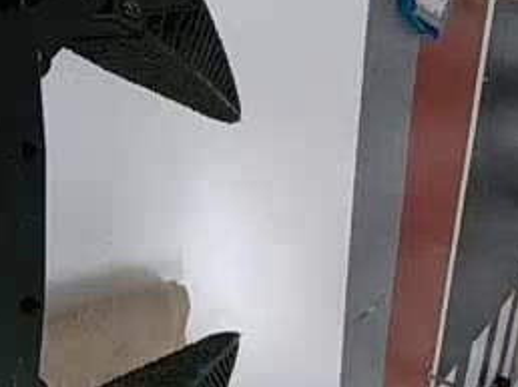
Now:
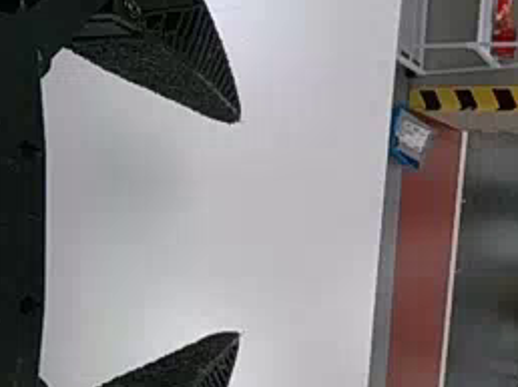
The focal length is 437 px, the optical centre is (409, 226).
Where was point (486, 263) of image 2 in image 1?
[506, 150]
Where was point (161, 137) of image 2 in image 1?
out of view
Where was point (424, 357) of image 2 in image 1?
[436, 235]
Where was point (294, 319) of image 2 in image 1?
[269, 138]
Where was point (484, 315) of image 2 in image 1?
[500, 201]
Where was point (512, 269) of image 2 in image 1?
out of view
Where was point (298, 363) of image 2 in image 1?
[276, 181]
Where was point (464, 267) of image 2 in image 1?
[482, 151]
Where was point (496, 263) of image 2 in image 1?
[516, 149]
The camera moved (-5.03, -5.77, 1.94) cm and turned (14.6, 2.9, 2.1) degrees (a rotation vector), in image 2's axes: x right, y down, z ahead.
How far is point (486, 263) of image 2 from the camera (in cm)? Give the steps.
Match in image 1: (506, 150)
Lens distortion: small
Without the rotation = (506, 150) rotated by (-14.6, -2.9, -2.1) degrees = (481, 259)
Shift in x = 481 - 486 = -5 px, too small to triangulate
Depth by eye ~ 407.2 cm
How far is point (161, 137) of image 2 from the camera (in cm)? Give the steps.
Match in image 1: out of view, so can't triangulate
Depth by eye ~ 26.3 cm
